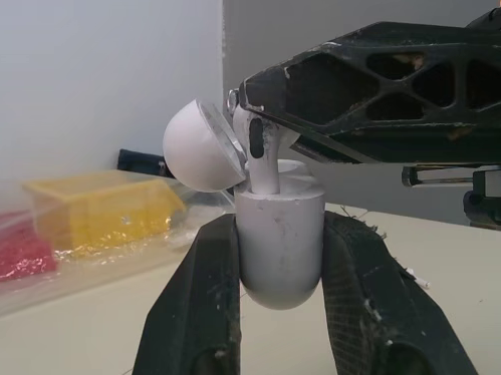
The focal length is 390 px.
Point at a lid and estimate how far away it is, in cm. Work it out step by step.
Pixel: (199, 145)
Endpoints: (178, 112), (225, 189)
Apparent size = √((225 − 178)² + (189 − 112)²) = 90 px
Physical size ≈ 1.9 cm
Depth = focal length × physical size / apparent size = 390 × 1.9 / 90 = 8.2 cm
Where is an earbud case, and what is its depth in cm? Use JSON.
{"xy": [278, 248], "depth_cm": 8.1}
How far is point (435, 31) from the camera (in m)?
0.071
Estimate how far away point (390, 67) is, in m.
0.069
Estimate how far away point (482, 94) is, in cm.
7.0
